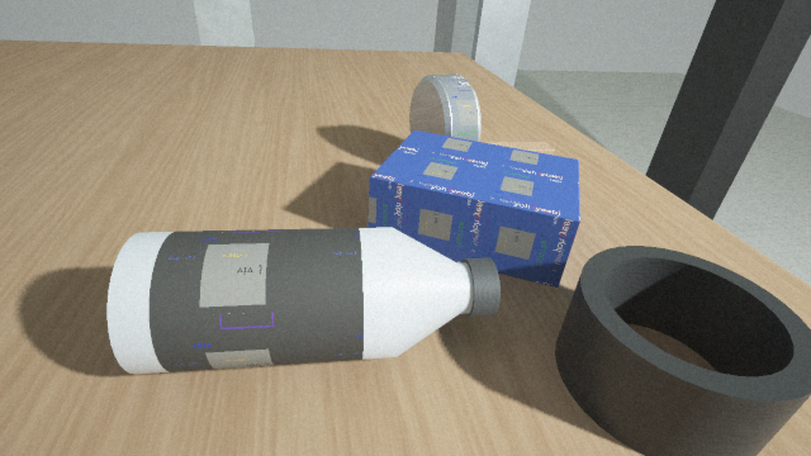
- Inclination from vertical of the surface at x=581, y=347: 0°
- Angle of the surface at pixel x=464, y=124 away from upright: 17°
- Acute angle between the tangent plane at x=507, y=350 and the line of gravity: 90°
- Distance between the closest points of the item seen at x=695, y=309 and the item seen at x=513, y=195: 2.4 cm
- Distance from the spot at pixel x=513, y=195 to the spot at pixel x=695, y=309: 11.5 cm
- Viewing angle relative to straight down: 57°
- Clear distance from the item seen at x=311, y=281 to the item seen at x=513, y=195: 4.2 cm
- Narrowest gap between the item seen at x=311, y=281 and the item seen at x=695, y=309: 3.6 cm
